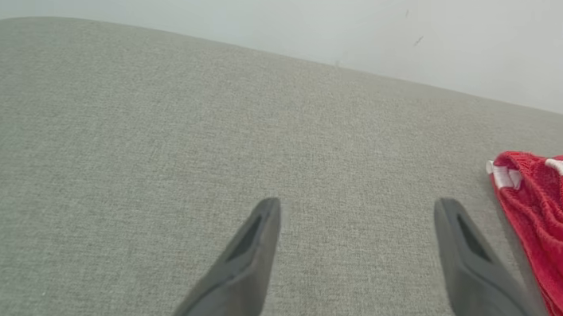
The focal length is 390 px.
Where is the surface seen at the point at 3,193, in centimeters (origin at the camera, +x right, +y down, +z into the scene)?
(-14.9, 1.9, 23.2)

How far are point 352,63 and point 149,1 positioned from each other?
304 mm

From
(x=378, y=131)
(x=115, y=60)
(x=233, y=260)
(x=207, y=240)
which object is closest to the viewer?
(x=233, y=260)

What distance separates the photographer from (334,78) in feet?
1.324

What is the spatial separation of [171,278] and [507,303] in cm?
17.0

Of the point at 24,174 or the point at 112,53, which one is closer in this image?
the point at 24,174

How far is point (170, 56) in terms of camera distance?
15.01 inches

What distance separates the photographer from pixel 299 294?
199 millimetres

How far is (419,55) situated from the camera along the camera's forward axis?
0.601 m

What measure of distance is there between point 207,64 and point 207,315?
33.1 cm

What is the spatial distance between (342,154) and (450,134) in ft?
0.393

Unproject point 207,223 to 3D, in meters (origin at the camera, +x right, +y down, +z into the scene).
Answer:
(-0.041, 0.037, 0.227)

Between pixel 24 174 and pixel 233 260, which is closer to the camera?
pixel 233 260

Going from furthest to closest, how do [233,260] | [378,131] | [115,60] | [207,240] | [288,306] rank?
[115,60] > [378,131] > [207,240] > [288,306] > [233,260]

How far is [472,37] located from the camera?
0.577 m

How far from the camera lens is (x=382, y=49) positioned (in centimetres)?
60.0

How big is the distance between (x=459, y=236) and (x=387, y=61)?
1.882 feet

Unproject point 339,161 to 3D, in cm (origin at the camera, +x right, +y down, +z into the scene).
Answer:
(4.2, 0.2, 28.2)

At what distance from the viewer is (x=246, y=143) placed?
28.4 centimetres

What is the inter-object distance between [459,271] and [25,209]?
22.6cm

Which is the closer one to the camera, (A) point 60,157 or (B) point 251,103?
(A) point 60,157

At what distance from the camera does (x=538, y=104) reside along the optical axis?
0.636m

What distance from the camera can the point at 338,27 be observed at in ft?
1.923
